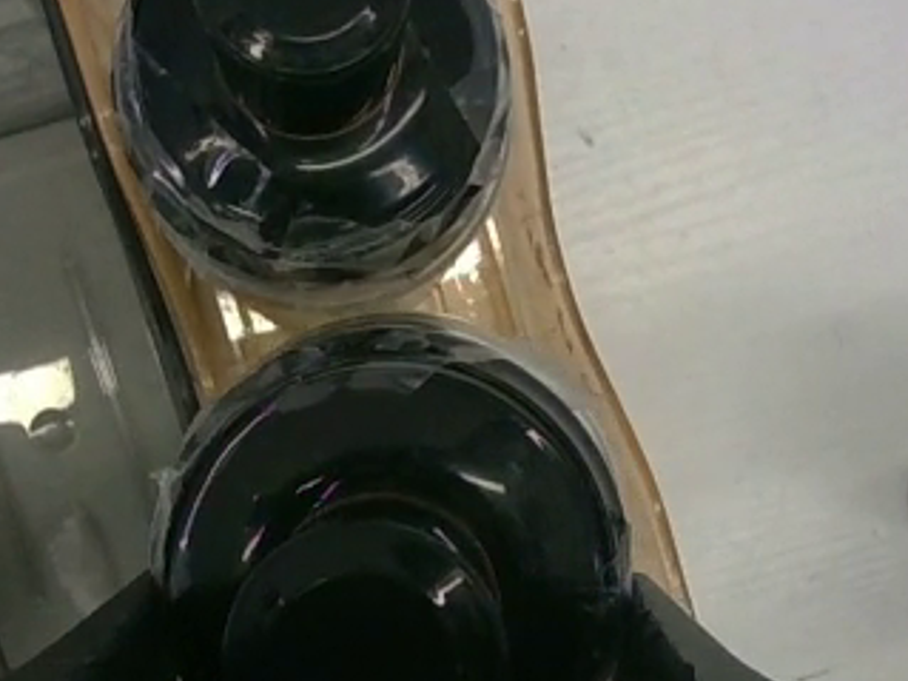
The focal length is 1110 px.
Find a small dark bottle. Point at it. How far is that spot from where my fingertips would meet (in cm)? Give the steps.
Where the fingertips would meet: at (389, 654), depth ≈ 14.8 cm
Small dark bottle: at (391, 531), depth ≈ 10.9 cm
Ahead = object depth - fingertip depth = 10.9 - 14.8 = -3.9 cm
Right of the fingertips ≈ 0.2 cm
Down from the fingertips ≈ -1.8 cm
Straight-line distance = √(ahead² + right² + down²) = √((-3.9)² + 0.2² + (-1.8)²) = 4.3 cm
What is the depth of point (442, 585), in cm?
10.8
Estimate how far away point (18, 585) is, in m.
0.26
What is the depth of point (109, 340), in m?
0.26
